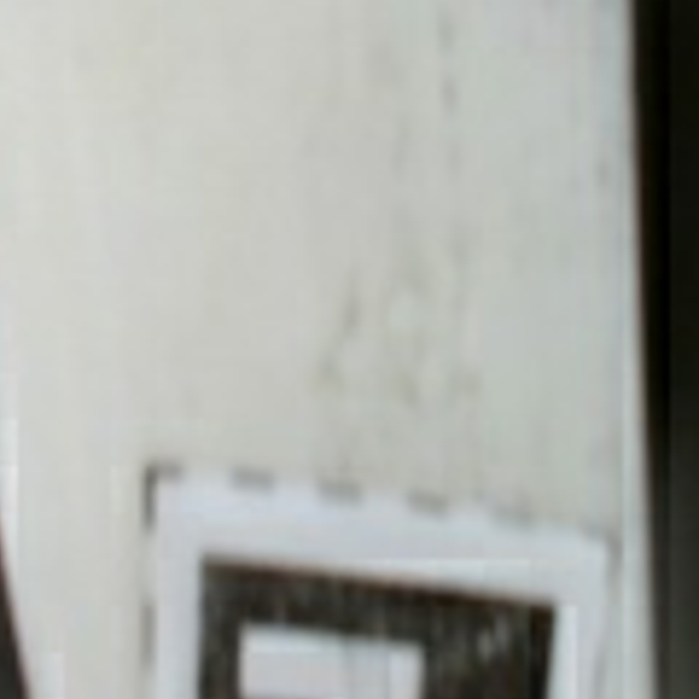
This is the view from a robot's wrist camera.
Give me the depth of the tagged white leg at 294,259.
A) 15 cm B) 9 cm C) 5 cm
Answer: C)
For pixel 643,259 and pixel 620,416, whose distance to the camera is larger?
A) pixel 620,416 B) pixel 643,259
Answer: B)
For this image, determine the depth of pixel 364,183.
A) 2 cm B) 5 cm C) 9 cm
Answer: B)
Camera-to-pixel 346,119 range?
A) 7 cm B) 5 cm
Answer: B)
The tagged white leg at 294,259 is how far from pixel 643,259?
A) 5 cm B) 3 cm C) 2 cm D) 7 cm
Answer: A)
